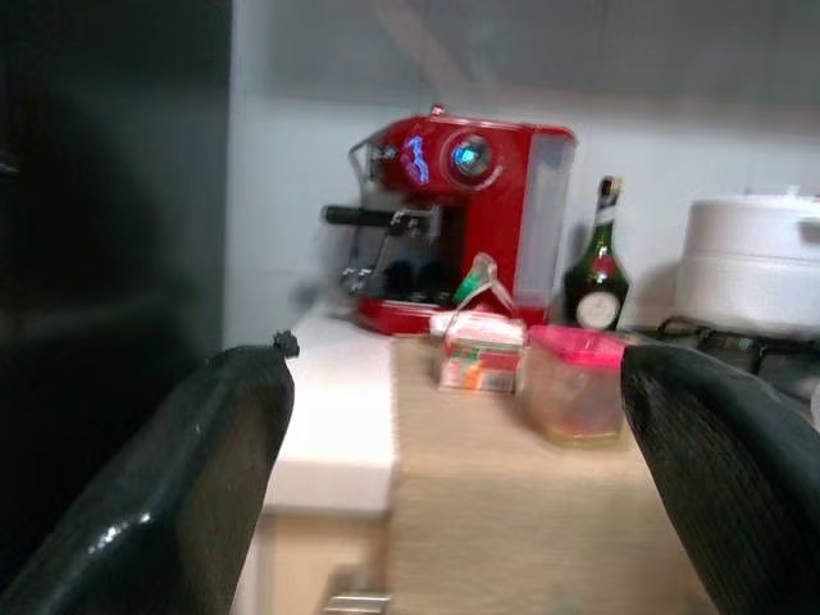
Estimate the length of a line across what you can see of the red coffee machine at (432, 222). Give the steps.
True size: about 32.5 cm
Edges: (326, 206), (559, 243)
Apparent size = sqrt((559 - 326)^2 + (243 - 206)^2) = 236 px
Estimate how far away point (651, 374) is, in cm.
8.8
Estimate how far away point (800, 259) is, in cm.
63.3
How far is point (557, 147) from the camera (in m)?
0.65
